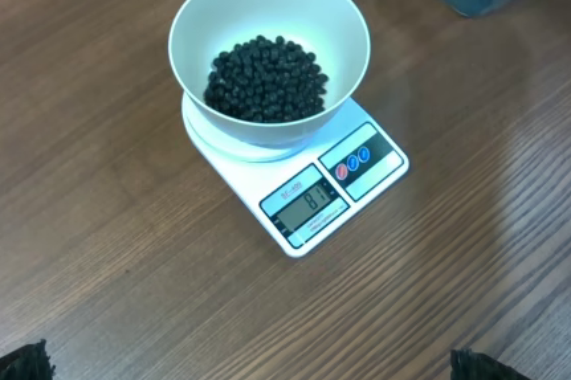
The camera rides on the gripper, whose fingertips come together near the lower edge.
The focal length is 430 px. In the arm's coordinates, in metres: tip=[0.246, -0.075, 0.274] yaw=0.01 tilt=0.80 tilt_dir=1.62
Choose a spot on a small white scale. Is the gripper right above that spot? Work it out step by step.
Small white scale: at (308, 184)
Going straight down, the gripper lands at: (269, 370)
Offset right in the image ≈ 0.035 m
Offset up in the image ≈ 0.163 m
Image right, in the arm's axes = (cos(yaw), sin(yaw)) = (cos(0.01), sin(0.01)) = (1.000, 0.010)
Image up, in the arm's axes = (-sin(yaw), cos(yaw)) = (-0.010, 1.000)
Move = offset right × image right + offset up × image up = 0.035 × (1.000, 0.010) + 0.163 × (-0.010, 1.000) = (0.033, 0.163) m
New position = tip + move = (0.246, -0.075) + (0.033, 0.163) = (0.279, 0.088) m
Distance to move = √(0.033² + 0.163²) = 0.166 m
Lined up (within 0.02 m)? 0.166 ≥ 0.02, so no
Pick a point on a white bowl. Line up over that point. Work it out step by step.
White bowl: at (237, 9)
Going straight down, the gripper lands at: (269, 370)
Offset right in the image ≈ -0.030 m
Offset up in the image ≈ 0.317 m
Image right, in the arm's axes = (cos(yaw), sin(yaw)) = (cos(0.01), sin(0.01)) = (1.000, 0.010)
Image up, in the arm's axes = (-sin(yaw), cos(yaw)) = (-0.010, 1.000)
Move = offset right × image right + offset up × image up = -0.030 × (1.000, 0.010) + 0.317 × (-0.010, 1.000) = (-0.033, 0.317) m
New position = tip + move = (0.246, -0.075) + (-0.033, 0.317) = (0.213, 0.242) m
Distance to move = √((-0.033)² + 0.317²) = 0.319 m
Lined up to begin with (within 0.02 m)? 0.319 ≥ 0.02, so no
